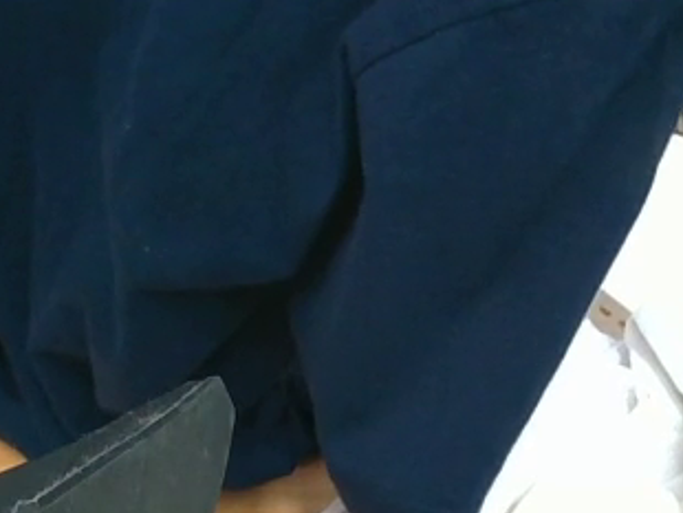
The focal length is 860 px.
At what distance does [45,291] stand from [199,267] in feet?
0.37

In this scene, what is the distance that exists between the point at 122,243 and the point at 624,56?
0.553ft

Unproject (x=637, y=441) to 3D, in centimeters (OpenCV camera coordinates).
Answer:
(11.5, 7.2, 32.0)

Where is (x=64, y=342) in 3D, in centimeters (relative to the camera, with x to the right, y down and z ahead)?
(-11.0, 3.5, 36.6)

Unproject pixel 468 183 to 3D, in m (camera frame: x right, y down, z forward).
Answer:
(0.031, -0.018, 0.212)

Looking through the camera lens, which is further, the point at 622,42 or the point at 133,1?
the point at 133,1

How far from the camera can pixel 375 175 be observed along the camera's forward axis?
22.3 cm

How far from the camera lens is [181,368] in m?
0.33

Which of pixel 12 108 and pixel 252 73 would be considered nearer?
pixel 252 73

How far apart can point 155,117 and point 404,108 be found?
0.09 m

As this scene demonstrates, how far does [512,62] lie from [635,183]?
0.153 ft

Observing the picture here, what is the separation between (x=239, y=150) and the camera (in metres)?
0.26

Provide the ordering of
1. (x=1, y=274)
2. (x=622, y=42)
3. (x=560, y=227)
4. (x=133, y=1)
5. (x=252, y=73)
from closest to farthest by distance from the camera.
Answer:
(x=622, y=42), (x=560, y=227), (x=252, y=73), (x=133, y=1), (x=1, y=274)

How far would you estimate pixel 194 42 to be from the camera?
9.95 inches

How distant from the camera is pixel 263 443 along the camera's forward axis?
41.8 cm

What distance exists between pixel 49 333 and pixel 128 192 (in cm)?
11.8

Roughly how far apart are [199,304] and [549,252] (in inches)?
5.35

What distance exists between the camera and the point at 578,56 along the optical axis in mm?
197

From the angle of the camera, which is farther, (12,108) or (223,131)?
(12,108)

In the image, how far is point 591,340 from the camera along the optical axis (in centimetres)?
35.7

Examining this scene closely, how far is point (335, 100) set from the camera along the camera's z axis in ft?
0.81

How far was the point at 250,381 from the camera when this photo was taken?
13.81 inches

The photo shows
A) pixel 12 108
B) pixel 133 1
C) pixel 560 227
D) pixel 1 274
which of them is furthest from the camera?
pixel 1 274
